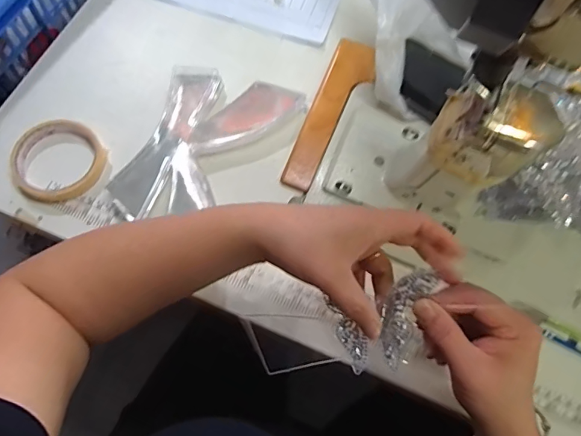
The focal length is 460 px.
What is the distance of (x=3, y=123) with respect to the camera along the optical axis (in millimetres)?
491

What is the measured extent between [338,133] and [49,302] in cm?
32.3

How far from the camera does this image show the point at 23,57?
0.56 m

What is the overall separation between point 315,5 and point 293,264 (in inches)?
16.08

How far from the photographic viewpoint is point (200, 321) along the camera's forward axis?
0.63m

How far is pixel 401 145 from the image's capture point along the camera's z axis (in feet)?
1.60

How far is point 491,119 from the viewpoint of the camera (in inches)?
12.36

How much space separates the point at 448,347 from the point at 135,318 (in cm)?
23.3

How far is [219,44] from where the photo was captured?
56.0cm

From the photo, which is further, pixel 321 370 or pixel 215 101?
pixel 321 370

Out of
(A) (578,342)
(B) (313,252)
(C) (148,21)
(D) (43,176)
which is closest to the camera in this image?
(B) (313,252)

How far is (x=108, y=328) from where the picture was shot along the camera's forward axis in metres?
0.35

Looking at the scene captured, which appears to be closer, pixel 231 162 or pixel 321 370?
pixel 231 162

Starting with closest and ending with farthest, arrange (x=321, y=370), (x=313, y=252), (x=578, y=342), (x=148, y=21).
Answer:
(x=313, y=252) < (x=578, y=342) < (x=148, y=21) < (x=321, y=370)

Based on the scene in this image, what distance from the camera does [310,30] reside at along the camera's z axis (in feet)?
1.87

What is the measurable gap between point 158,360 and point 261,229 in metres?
0.38

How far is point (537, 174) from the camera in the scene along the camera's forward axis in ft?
1.45

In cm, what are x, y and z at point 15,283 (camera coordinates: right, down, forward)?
(-19.5, 4.7, 32.7)

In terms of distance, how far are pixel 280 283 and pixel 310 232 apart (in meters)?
0.15

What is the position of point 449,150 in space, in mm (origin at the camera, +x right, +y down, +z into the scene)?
(121, -51, 350)

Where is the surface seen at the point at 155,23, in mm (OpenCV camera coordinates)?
(-165, -238, 563)

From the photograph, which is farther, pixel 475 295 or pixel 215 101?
pixel 215 101

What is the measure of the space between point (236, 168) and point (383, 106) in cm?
17.8
